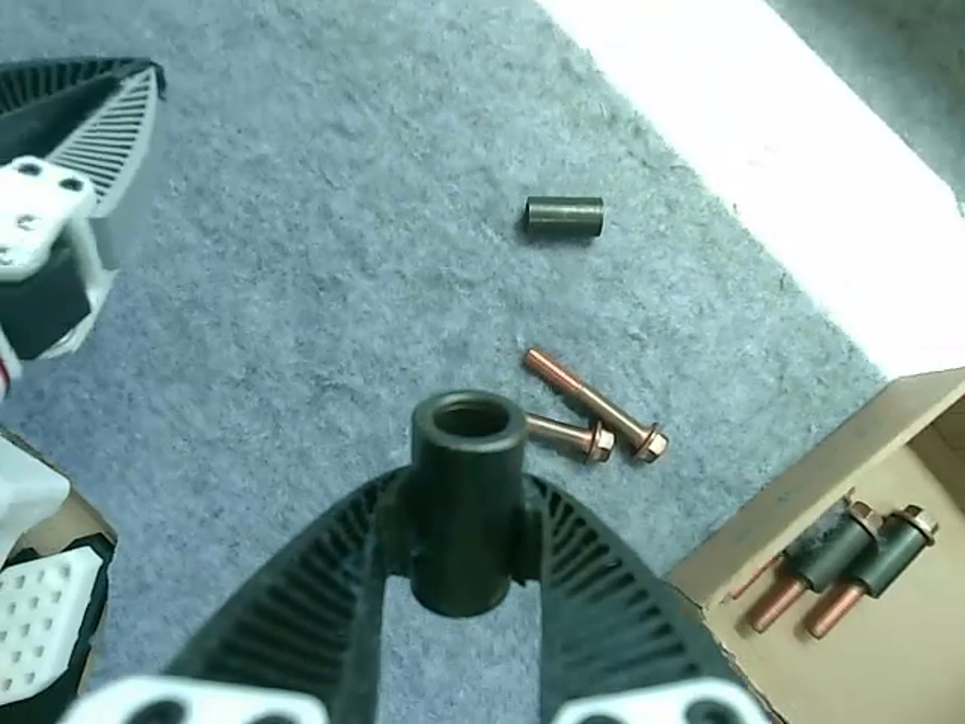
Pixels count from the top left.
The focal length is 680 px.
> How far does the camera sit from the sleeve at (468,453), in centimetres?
approximately 9.8 centimetres
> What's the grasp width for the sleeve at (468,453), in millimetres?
approximately 19 millimetres
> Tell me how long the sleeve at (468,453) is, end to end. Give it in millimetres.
approximately 37 millimetres
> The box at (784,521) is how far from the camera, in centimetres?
approximately 26.8 centimetres
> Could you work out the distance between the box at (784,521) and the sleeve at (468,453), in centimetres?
approximately 21.2 centimetres
